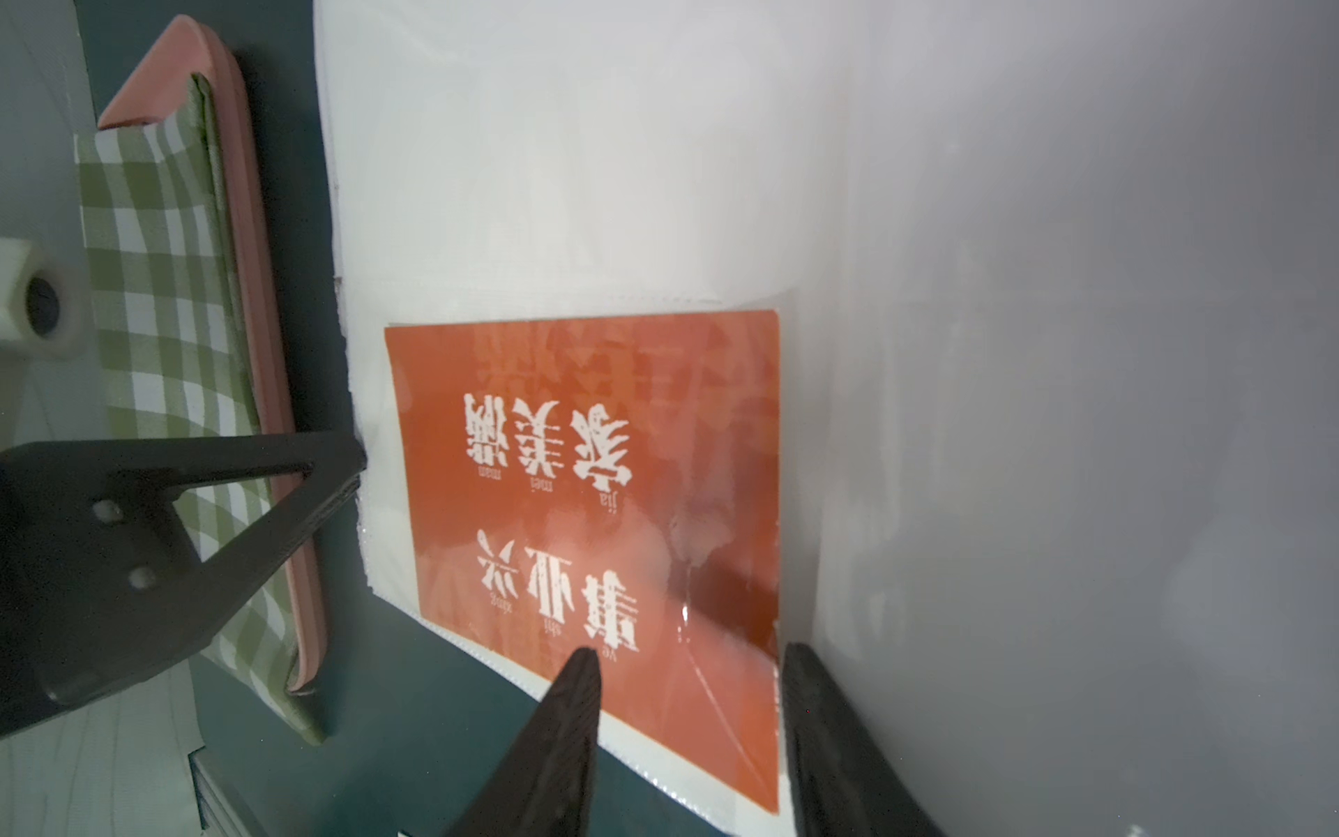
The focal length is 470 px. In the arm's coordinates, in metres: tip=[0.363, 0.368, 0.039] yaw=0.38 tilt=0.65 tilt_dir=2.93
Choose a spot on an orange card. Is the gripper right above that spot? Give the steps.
Orange card: pixel (593, 437)
Going straight down, the gripper lands at: (721, 633)
Error right in the picture ≈ -0.037 m
Error up in the picture ≈ 0.040 m
Picture right, in the arm's axes = (cos(yaw), sin(yaw)) = (cos(0.38), sin(0.38)) = (0.929, 0.371)
Picture up, in the arm's axes = (-sin(yaw), cos(yaw)) = (-0.371, 0.929)
Move = error right × picture right + error up × picture up = -0.037 × (0.929, 0.371) + 0.040 × (-0.371, 0.929) = (-0.049, 0.023) m
Target = tip + move = (0.363, 0.368) + (-0.049, 0.023) = (0.314, 0.391) m
Length of the move = √((-0.049)² + 0.023²) = 0.054 m
Lined up (within 0.02 m)? 0.054 ≥ 0.02, so no
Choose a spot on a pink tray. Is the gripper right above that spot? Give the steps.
Pink tray: pixel (188, 50)
Going straight down, the gripper lands at: (721, 633)
Error right in the picture ≈ -0.265 m
Error up in the picture ≈ 0.186 m
Picture right, in the arm's axes = (cos(yaw), sin(yaw)) = (cos(0.38), sin(0.38)) = (0.929, 0.371)
Picture up, in the arm's axes = (-sin(yaw), cos(yaw)) = (-0.371, 0.929)
Move = error right × picture right + error up × picture up = -0.265 × (0.929, 0.371) + 0.186 × (-0.371, 0.929) = (-0.315, 0.074) m
Target = tip + move = (0.363, 0.368) + (-0.315, 0.074) = (0.048, 0.442) m
Length of the move = √((-0.315)² + 0.074²) = 0.324 m
Lined up (within 0.02 m)? 0.324 ≥ 0.02, so no
